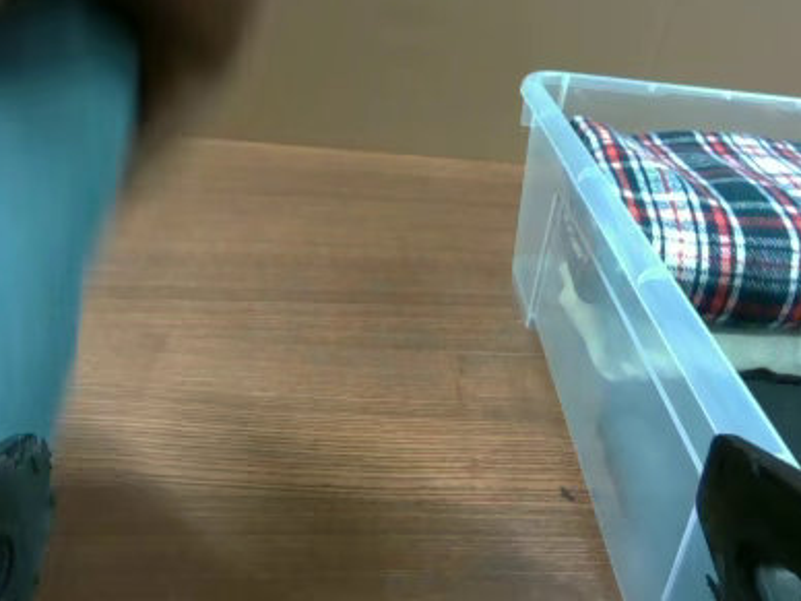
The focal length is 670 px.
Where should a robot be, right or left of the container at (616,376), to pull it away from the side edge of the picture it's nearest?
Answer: left
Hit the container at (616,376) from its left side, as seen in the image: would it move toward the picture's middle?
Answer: no
